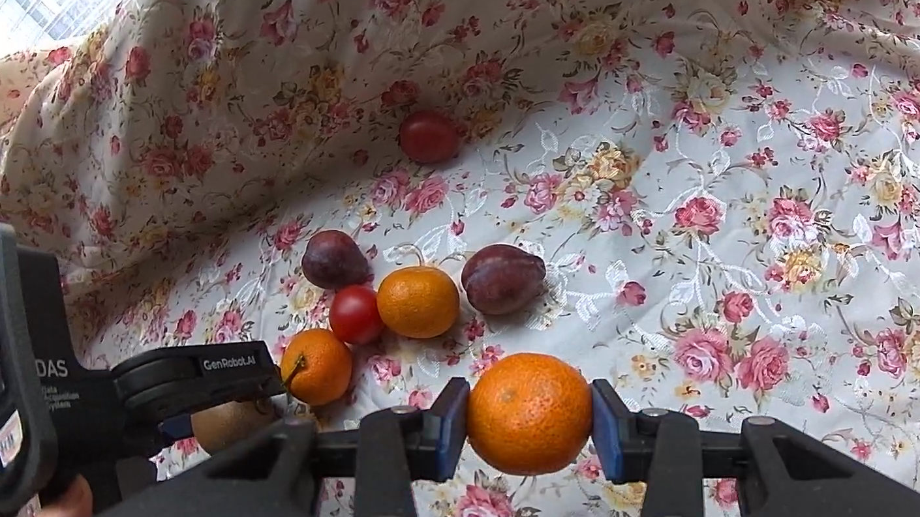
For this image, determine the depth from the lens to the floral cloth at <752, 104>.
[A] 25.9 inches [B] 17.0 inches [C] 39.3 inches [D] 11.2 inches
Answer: [D]
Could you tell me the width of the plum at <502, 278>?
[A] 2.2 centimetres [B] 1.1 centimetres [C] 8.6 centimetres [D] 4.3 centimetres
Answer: [D]
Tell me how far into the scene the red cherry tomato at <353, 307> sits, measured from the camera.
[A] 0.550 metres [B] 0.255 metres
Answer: [B]
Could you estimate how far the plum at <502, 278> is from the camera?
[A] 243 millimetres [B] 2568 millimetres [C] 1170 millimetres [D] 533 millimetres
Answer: [A]
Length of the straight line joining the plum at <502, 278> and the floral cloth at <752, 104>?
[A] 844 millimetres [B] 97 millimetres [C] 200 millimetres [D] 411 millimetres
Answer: [C]
